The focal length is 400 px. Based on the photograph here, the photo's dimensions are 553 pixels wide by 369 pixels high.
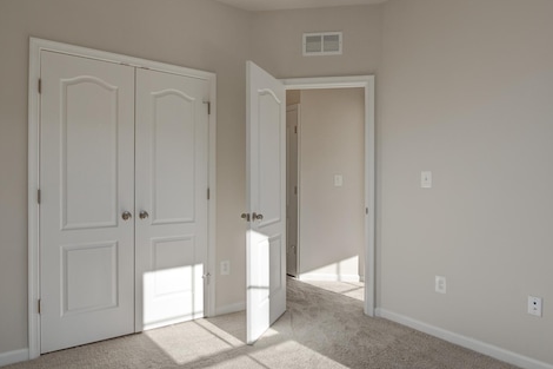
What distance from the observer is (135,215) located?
2990 mm

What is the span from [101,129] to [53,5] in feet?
2.77

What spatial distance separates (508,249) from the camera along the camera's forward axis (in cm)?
261

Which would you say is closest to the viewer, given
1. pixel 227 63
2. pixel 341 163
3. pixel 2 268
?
pixel 2 268

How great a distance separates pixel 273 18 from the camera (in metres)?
3.59

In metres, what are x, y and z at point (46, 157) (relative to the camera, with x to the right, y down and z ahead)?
(-1.50, -0.18, 2.61)

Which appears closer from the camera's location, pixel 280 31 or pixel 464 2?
pixel 464 2

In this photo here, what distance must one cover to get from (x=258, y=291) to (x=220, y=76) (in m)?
1.82

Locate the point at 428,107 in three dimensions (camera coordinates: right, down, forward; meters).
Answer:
(1.17, -0.59, 3.10)

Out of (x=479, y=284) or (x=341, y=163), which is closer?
(x=479, y=284)

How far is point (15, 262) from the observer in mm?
2519

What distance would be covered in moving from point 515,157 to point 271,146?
5.59ft

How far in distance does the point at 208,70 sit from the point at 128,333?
216 cm

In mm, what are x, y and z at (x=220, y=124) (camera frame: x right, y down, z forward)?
(-477, -513, 3436)

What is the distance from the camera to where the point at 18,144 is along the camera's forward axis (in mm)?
2518

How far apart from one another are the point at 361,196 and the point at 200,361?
2.83 m

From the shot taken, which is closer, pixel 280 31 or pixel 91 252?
pixel 91 252

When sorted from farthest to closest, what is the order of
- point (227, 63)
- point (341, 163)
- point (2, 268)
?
1. point (341, 163)
2. point (227, 63)
3. point (2, 268)

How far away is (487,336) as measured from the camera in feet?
8.92

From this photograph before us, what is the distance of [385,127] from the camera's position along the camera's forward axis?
11.2ft

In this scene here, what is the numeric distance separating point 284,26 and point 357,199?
7.09 ft

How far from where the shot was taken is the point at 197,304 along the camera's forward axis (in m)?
3.34

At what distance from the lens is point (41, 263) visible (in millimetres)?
2605
